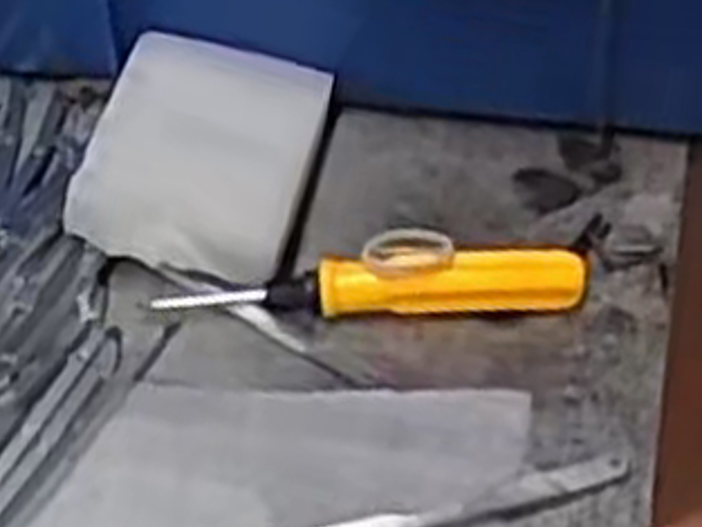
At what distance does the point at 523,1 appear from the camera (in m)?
0.458

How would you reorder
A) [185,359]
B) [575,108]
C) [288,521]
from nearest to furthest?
[288,521] → [185,359] → [575,108]

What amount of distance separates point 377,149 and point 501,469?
0.129m

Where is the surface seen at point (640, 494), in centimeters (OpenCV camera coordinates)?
(6.7, 5.4, 41.2)

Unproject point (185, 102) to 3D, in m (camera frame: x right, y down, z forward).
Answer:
(-0.047, -0.046, 0.483)

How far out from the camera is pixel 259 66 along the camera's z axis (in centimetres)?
50.4

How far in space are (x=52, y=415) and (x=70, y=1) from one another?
13.5 centimetres

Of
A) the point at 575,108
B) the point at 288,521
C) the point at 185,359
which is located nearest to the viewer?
the point at 288,521

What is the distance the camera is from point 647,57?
47.3 cm

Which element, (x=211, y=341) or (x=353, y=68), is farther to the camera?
(x=353, y=68)

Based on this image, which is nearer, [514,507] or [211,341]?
[514,507]

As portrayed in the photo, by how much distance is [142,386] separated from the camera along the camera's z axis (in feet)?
1.450

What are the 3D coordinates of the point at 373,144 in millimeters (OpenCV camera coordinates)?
(7, -36, 510)

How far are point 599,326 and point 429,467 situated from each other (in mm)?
66

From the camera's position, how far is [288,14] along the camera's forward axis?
483mm

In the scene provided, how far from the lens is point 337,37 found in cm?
48.7

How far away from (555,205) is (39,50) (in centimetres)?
16.7

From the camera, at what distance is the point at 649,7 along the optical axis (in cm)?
45.7

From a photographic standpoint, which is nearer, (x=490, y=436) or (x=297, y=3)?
(x=490, y=436)

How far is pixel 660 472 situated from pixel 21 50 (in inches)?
9.38

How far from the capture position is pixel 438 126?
0.505 meters

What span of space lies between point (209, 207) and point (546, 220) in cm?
9.4

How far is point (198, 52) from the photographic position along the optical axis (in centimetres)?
50.0
